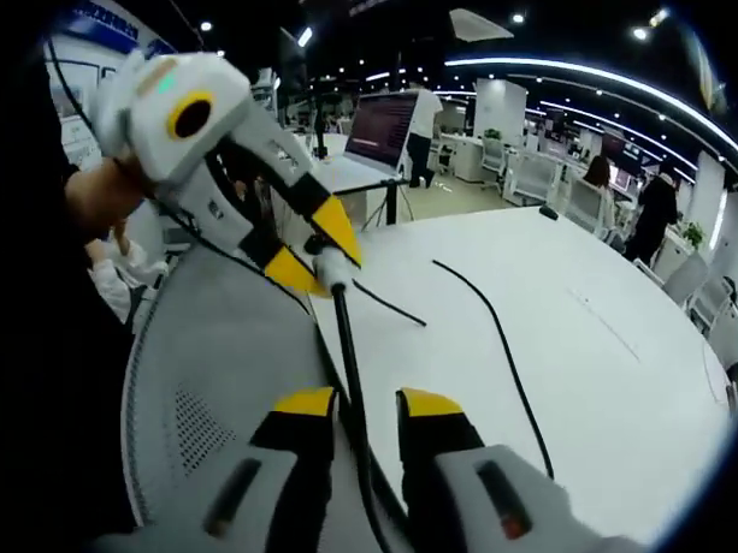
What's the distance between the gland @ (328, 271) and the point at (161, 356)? approx. 5.0 inches
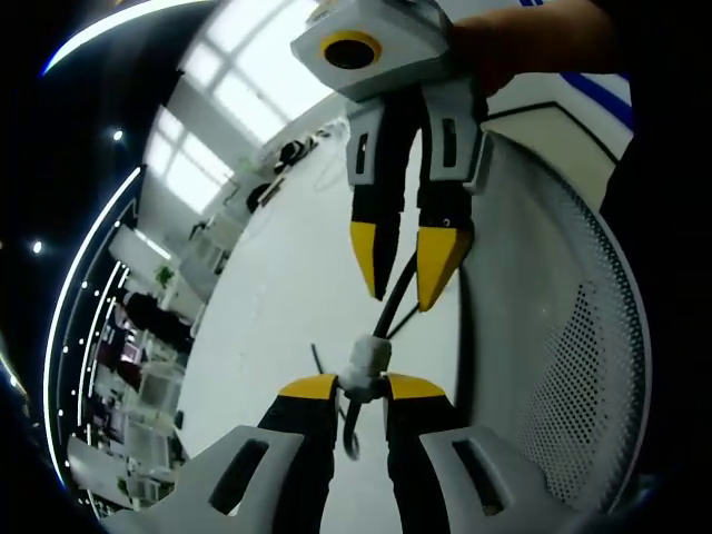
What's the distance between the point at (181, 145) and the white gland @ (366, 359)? approx. 153.1 inches
